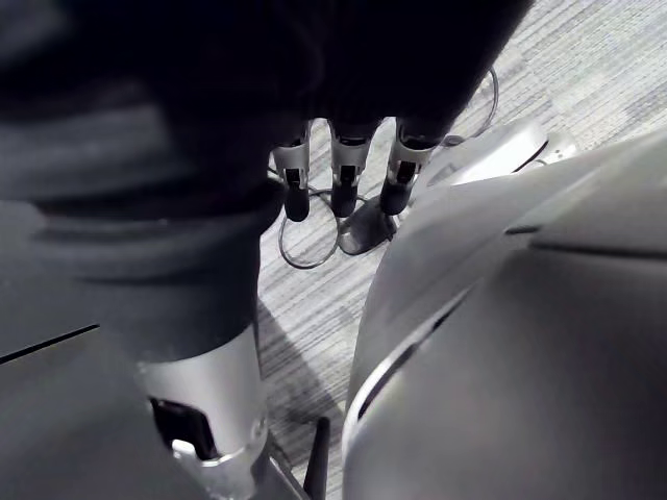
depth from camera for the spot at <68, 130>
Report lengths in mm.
39 millimeters
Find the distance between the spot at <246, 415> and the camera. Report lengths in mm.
70 millimeters
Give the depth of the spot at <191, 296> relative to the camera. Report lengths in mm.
55 millimeters
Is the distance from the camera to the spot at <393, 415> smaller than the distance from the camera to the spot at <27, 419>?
Yes
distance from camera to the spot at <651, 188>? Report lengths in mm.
86 millimeters
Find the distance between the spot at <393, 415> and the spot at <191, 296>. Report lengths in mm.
44 millimeters
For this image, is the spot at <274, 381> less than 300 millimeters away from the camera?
No
